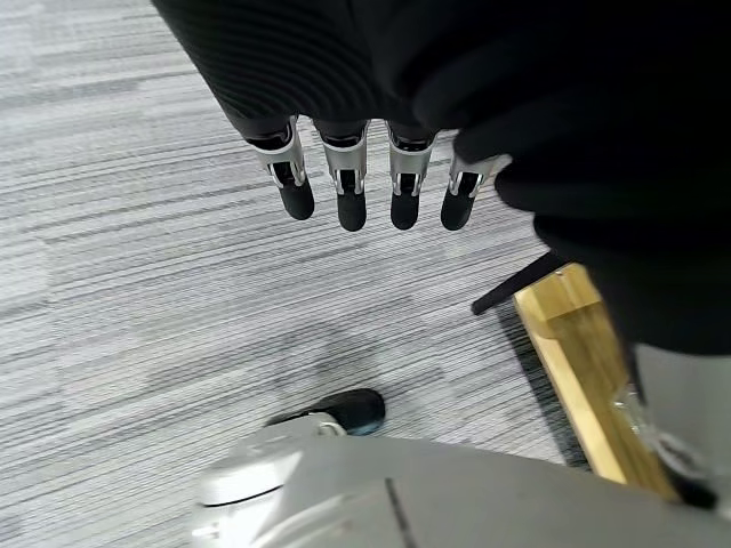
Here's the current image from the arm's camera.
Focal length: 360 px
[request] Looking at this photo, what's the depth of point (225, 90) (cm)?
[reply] Roughly 7.4 centimeters.
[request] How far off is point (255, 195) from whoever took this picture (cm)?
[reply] Looks like 55.1 centimeters.
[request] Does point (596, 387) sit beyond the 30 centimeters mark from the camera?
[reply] Yes.
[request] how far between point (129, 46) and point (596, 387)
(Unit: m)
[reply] I'd say 0.882 meters.
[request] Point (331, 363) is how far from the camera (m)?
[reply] About 0.502 meters.
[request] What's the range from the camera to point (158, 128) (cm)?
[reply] It's roughly 56.0 centimeters from the lens.
